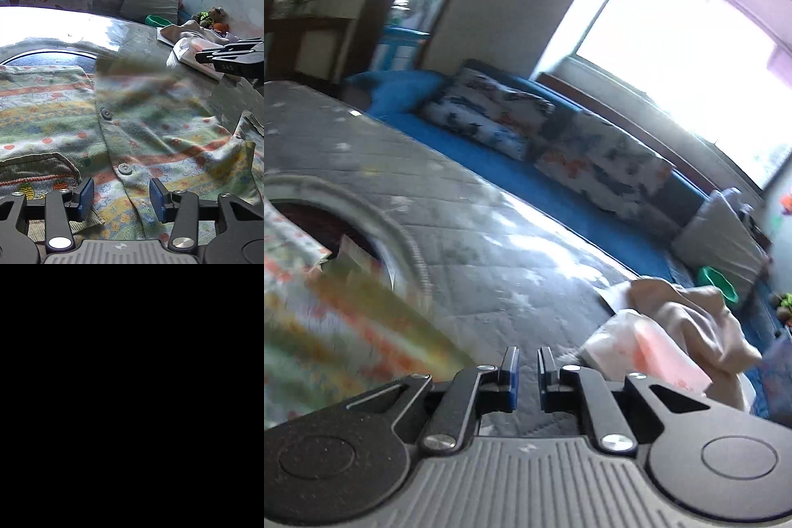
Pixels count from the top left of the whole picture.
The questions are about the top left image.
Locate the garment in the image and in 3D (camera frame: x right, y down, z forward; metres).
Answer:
(52, 113), at (-0.085, -0.020, 0.215)

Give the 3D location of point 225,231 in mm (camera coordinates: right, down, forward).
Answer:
(34, 35, 64)

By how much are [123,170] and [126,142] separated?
38mm

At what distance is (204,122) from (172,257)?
0.270 meters

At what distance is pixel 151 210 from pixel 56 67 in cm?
22.2

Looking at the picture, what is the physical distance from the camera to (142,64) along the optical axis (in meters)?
0.379

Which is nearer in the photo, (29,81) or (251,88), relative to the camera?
(29,81)

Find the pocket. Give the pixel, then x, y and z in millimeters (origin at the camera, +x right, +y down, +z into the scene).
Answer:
[32,175], at (-80, 35, 155)

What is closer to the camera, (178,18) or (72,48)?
(72,48)

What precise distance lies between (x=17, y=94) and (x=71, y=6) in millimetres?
1617

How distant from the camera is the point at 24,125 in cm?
18.9

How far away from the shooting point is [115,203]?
167 mm

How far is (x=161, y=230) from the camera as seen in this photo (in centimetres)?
16.0

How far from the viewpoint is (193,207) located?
3.42 inches

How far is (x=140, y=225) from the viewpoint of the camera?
6.16 inches

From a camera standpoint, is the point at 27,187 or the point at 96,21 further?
the point at 96,21

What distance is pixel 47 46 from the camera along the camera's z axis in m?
0.306

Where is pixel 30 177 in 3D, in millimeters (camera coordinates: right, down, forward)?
(-81, 37, 152)

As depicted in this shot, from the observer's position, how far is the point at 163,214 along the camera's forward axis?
0.340 ft
